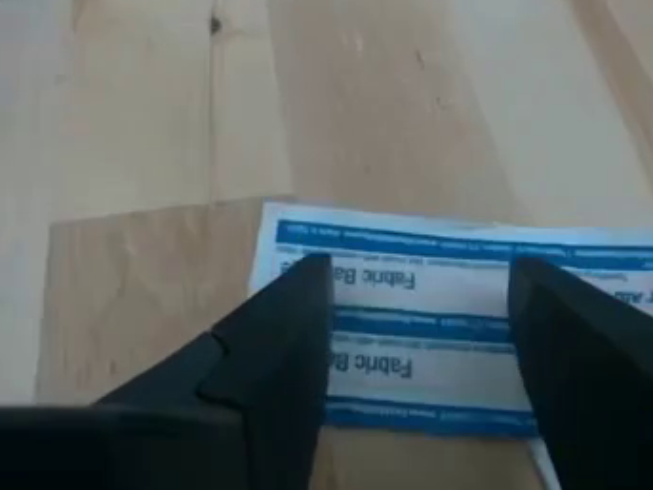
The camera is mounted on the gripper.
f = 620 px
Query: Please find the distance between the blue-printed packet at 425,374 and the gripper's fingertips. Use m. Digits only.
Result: 0.015
